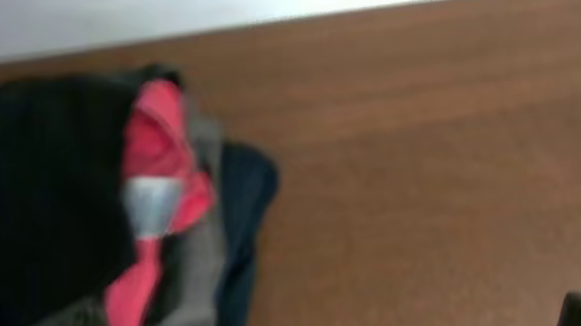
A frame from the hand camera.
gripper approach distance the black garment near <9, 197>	0.133 m
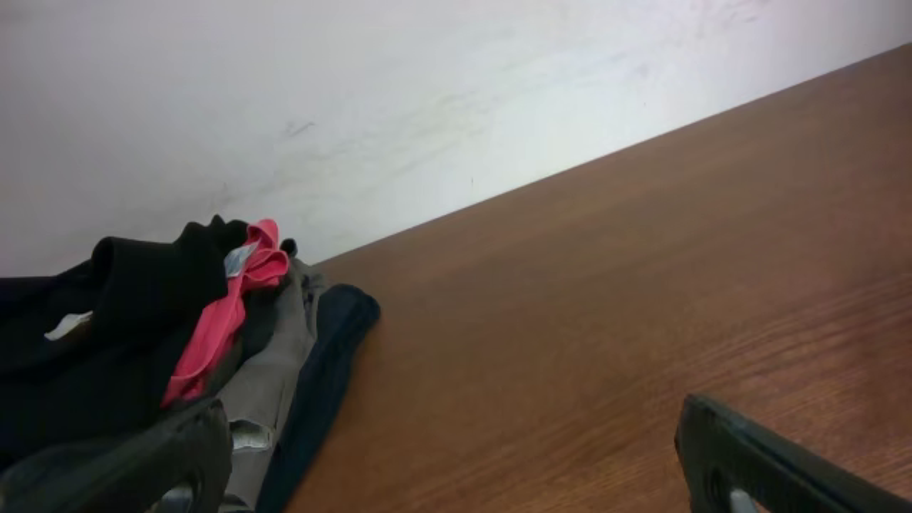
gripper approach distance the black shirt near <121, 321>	0.163 m
